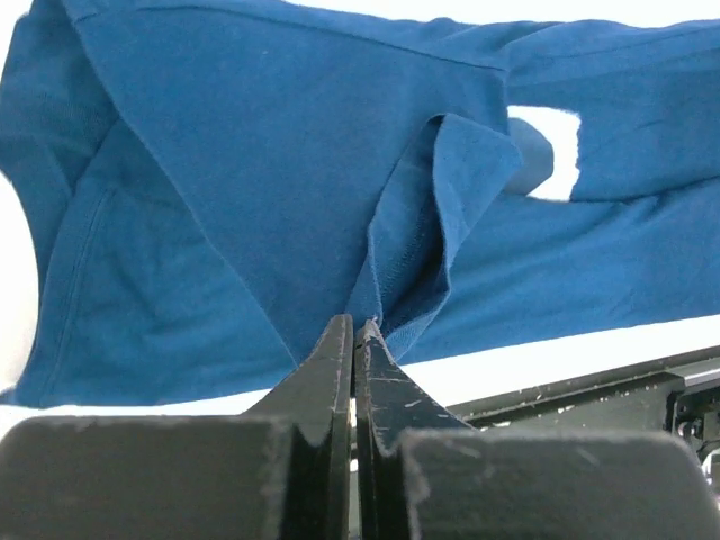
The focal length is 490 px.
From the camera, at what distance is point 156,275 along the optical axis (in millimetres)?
263

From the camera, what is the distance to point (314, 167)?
254 millimetres

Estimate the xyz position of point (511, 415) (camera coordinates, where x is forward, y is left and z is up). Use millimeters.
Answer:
(388, -120, -116)

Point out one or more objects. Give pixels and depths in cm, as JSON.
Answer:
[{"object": "pinched cloth", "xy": [407, 248], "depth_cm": 23.4}]

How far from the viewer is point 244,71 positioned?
0.816ft

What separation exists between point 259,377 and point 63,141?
16.6cm

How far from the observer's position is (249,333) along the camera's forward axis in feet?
0.946

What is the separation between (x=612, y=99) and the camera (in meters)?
0.368

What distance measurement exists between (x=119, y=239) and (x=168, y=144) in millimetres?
57

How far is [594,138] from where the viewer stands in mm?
368

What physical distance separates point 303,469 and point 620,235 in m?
0.406

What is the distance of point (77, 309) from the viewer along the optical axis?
0.813 ft

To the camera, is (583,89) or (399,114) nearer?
(399,114)

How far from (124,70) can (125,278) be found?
0.105 metres

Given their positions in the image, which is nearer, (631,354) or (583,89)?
(583,89)

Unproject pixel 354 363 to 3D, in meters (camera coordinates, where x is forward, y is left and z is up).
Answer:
(0.109, 0.001, -0.021)

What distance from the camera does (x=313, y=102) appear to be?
260 mm

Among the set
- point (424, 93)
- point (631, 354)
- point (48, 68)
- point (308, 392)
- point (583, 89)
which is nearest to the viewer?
point (308, 392)
